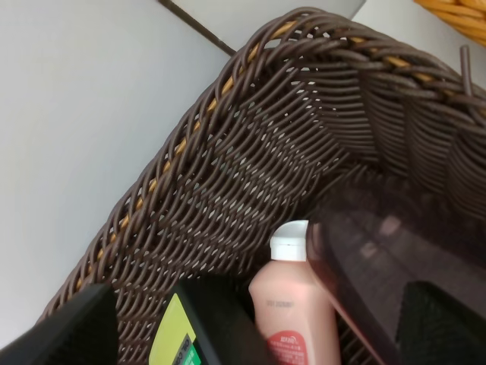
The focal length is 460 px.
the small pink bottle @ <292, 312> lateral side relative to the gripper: right
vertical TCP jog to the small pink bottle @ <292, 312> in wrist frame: 6.7 centimeters down
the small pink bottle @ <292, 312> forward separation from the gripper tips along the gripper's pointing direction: 7.8 centimeters
